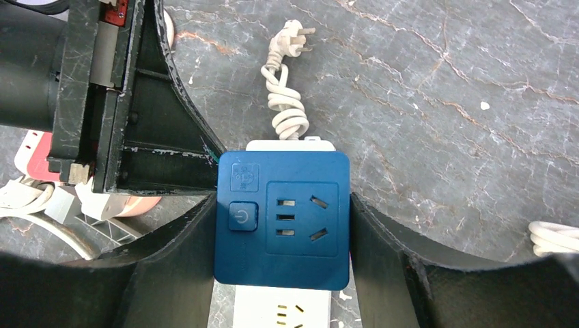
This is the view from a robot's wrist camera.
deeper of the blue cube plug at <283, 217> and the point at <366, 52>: point at <366, 52>
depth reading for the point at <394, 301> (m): 0.082
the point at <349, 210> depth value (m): 0.134
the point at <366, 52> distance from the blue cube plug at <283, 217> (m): 0.214
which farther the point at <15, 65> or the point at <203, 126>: point at <203, 126>
